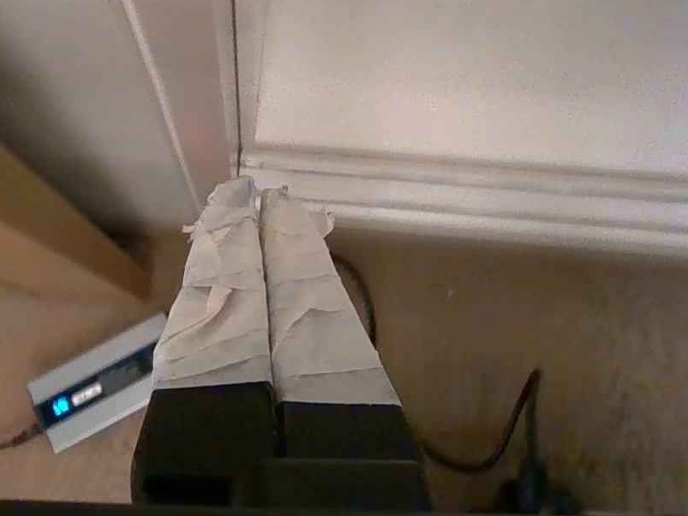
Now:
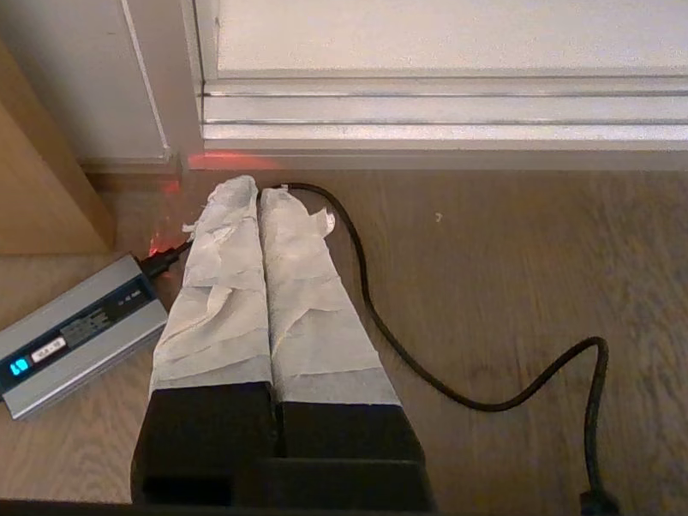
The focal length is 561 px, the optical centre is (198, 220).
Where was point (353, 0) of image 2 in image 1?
[389, 78]
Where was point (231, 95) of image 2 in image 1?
[266, 167]
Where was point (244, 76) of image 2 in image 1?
[279, 149]
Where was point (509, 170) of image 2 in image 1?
[521, 252]
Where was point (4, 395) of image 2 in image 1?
[47, 431]
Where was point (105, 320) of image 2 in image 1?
[138, 373]
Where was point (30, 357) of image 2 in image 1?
[70, 400]
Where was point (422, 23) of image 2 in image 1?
[454, 107]
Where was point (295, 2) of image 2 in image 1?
[333, 75]
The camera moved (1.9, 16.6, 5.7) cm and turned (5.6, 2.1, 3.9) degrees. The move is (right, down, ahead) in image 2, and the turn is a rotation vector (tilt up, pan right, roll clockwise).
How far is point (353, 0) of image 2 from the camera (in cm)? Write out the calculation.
Match in image 1: (389, 78)
Lens distortion: small
With the camera's turn undone = (389, 78) rotated by (-5.6, -2.1, -3.9) degrees = (355, 125)
Parallax in y = 125 - 0 = 125 px
Pixels from centre = 125 - 220 = -95 px
Depth = (focal length * move down - pixels from centre * move ahead) / parallax = (561 * 16.6 - (-95) * 5.7) / 125 = (9312.6 - (-541.5)) / 125 = 9854.1 / 125 = 78.8 cm
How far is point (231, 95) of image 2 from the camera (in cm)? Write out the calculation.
Match in image 1: (266, 167)
Lens distortion: small
With the camera's turn undone = (266, 167) rotated by (-5.6, -2.1, -3.9) degrees = (243, 218)
Parallax in y = 218 - 95 = 123 px
Pixels from centre = 218 - 220 = -2 px
Depth = (focal length * move down - pixels from centre * move ahead) / parallax = (561 * 16.6 - (-2) * 5.7) / 123 = (9312.6 - (-11.4)) / 123 = 9324 / 123 = 75.8 cm
